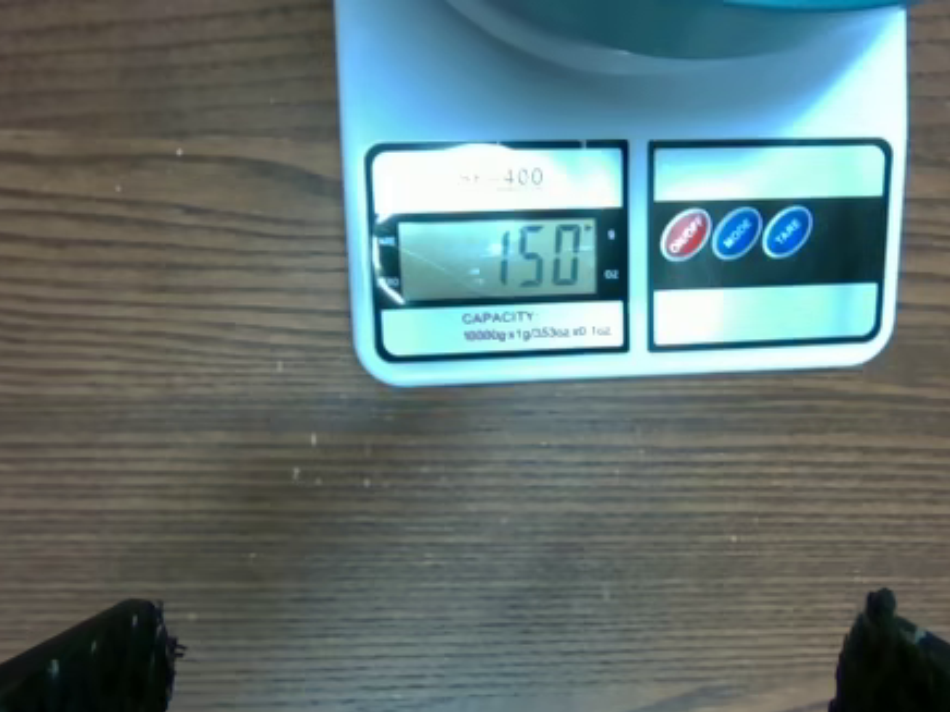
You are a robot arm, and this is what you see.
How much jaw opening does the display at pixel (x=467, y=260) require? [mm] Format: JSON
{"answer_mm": 20}

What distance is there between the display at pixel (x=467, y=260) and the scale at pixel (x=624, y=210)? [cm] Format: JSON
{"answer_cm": 4.4}

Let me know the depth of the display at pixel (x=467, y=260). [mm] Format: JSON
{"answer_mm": 186}

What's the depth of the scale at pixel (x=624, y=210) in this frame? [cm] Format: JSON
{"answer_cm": 18.7}

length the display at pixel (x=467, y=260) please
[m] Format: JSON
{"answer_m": 0.052}

